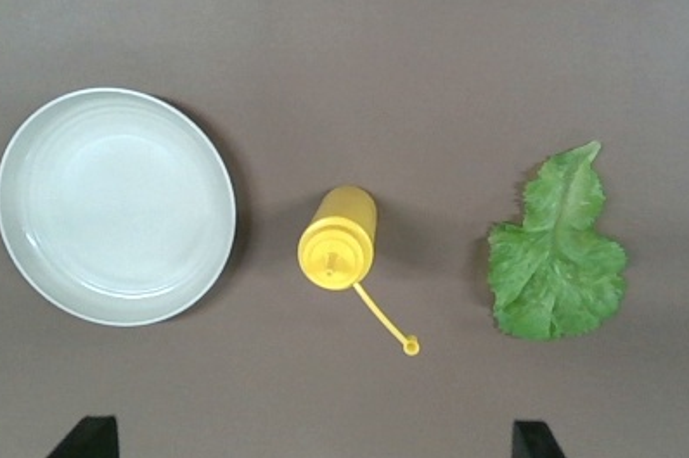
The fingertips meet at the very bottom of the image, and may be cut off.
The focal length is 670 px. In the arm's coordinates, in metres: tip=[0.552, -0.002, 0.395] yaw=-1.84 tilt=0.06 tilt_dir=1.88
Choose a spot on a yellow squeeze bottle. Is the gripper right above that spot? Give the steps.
Yellow squeeze bottle: at (336, 242)
Spot straight below the gripper: (371, 199)
Offset right in the picture ≈ -0.018 m
Offset up in the picture ≈ -0.008 m
Picture right, in the arm's axes = (cos(yaw), sin(yaw)) = (cos(-1.84), sin(-1.84)) = (-0.266, -0.964)
Picture up, in the arm's axes = (-sin(yaw), cos(yaw)) = (0.964, -0.266)
Move = offset right × picture right + offset up × picture up = -0.018 × (-0.266, -0.964) + (-0.008) × (0.964, -0.266) = (-0.003, 0.019) m
Goal = tip + move = (0.552, -0.002) + (-0.003, 0.019) = (0.549, 0.017) m
Length of the move = √((-0.003)² + 0.019²) = 0.019 m
Lined up (within 0.02 m)? 0.019 < 0.02, so yes
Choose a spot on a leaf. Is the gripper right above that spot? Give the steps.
Leaf: at (556, 280)
Spot straight below the gripper: (371, 199)
Offset right in the picture ≈ 0.150 m
Offset up in the picture ≈ -0.069 m
Picture right, in the arm's axes = (cos(yaw), sin(yaw)) = (cos(-1.84), sin(-1.84)) = (-0.266, -0.964)
Picture up, in the arm's axes = (-sin(yaw), cos(yaw)) = (0.964, -0.266)
Move = offset right × picture right + offset up × picture up = 0.150 × (-0.266, -0.964) + (-0.069) × (0.964, -0.266) = (-0.106, -0.126) m
Goal = tip + move = (0.552, -0.002) + (-0.106, -0.126) = (0.446, -0.128) m
Length of the move = √((-0.106)² + (-0.126)²) = 0.165 m
Lined up (within 0.02 m)? 0.165 ≥ 0.02, so no
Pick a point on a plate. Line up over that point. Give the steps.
Plate: at (113, 185)
Spot straight below the gripper: (371, 199)
Offset right in the picture ≈ -0.217 m
Offset up in the picture ≈ 0.009 m
Picture right, in the arm's axes = (cos(yaw), sin(yaw)) = (cos(-1.84), sin(-1.84)) = (-0.266, -0.964)
Picture up, in the arm's axes = (-sin(yaw), cos(yaw)) = (0.964, -0.266)
Move = offset right × picture right + offset up × picture up = -0.217 × (-0.266, -0.964) + 0.009 × (0.964, -0.266) = (0.066, 0.207) m
Goal = tip + move = (0.552, -0.002) + (0.066, 0.207) = (0.618, 0.205) m
Length of the move = √(0.066² + 0.207²) = 0.217 m
Lined up to begin with (within 0.02 m)? 0.217 ≥ 0.02, so no
